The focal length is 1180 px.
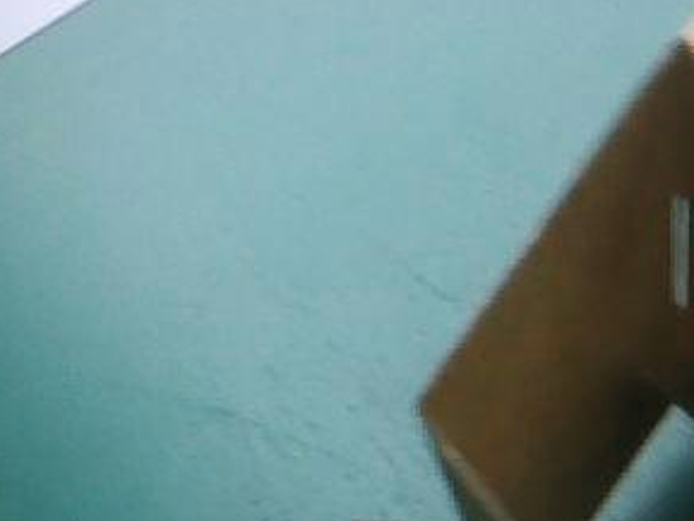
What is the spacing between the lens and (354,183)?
0.503 m

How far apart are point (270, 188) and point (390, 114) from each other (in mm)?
62

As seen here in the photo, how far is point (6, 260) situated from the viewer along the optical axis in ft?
1.678

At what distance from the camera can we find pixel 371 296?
0.472m

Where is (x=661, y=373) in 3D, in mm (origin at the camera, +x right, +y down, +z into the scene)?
(97, 35, 370)

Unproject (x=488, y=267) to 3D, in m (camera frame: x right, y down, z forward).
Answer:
(0.056, 0.003, 0.472)

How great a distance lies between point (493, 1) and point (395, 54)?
5.2cm

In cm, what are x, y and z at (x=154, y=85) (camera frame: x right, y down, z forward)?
(-8.9, -8.1, 55.3)

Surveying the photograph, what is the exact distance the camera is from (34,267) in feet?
1.664

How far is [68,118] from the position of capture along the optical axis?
0.551 metres

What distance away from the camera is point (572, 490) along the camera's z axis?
377 mm

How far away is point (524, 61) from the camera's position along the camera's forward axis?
524 millimetres

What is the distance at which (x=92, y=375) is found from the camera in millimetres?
473

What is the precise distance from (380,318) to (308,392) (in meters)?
0.042

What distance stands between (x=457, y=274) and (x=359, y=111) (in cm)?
9.7

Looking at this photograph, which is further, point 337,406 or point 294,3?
point 294,3

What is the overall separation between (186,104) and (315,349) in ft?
0.480

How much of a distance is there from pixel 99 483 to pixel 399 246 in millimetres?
151

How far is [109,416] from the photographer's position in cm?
46.2
